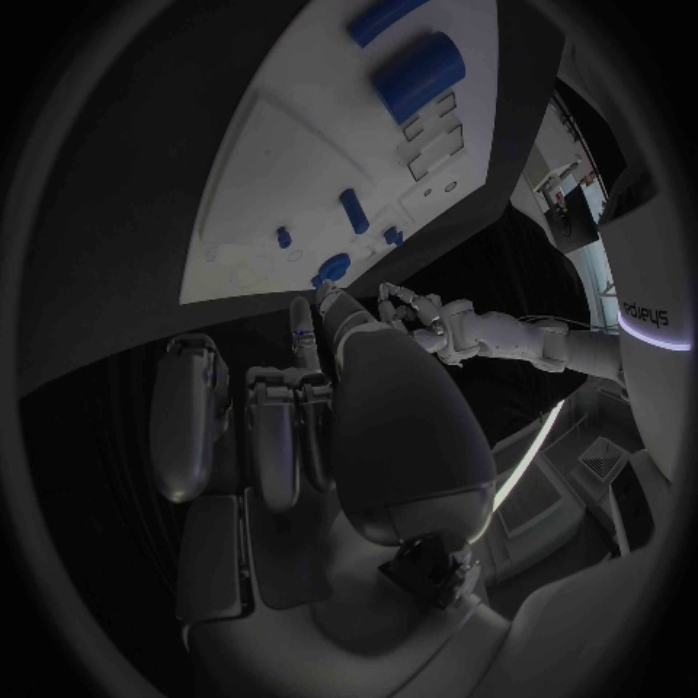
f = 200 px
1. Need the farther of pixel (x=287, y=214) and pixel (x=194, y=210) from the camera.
pixel (x=287, y=214)
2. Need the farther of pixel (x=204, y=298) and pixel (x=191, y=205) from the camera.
pixel (x=204, y=298)
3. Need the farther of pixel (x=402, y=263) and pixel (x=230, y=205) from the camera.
pixel (x=402, y=263)
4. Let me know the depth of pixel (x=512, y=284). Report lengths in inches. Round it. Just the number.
40
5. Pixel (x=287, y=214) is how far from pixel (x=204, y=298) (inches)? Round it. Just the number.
6
